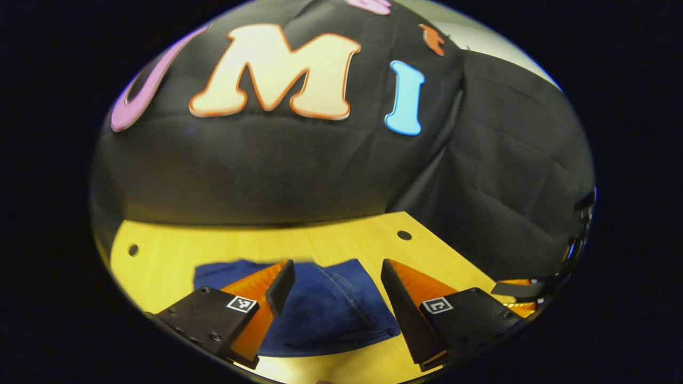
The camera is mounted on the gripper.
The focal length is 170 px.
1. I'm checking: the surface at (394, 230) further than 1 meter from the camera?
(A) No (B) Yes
(A)
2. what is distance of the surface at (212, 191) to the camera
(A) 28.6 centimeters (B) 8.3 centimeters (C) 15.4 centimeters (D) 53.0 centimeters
(A)
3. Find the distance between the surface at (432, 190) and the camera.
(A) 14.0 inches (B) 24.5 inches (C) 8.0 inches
(B)
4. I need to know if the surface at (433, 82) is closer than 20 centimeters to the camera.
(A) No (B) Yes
(A)
